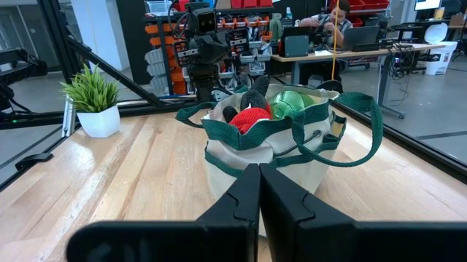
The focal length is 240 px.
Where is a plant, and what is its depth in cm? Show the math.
Pixel: (93, 93)
Edges: (73, 104), (104, 81)
Apparent size = √((104 − 73)² + (104 − 81)²) = 39 px
Real size ≈ 8.4 cm
Distance = focal length × real size / apparent size = 240 × 8.4 / 39 = 51.7 cm
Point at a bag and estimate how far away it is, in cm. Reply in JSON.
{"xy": [290, 141], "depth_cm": 24.2}
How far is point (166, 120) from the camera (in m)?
0.660
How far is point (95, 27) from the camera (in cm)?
483.9
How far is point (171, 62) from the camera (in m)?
2.772
